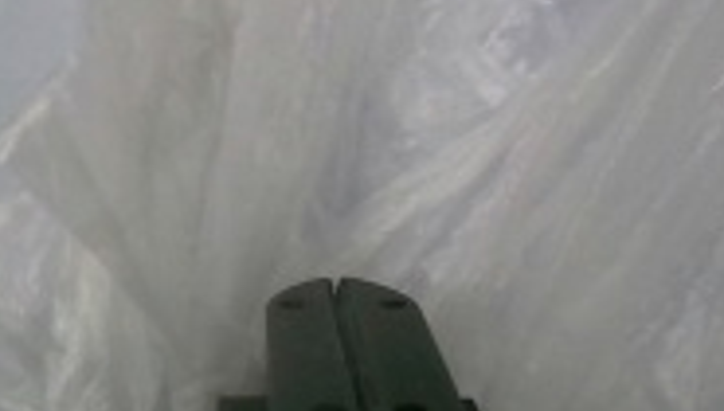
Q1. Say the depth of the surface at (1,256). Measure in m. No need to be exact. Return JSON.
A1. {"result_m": 0.11}

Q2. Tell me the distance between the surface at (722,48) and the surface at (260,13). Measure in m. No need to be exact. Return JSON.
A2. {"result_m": 0.06}

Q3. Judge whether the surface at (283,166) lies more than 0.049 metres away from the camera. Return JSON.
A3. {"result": true}

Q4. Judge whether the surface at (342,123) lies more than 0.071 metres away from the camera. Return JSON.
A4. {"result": true}

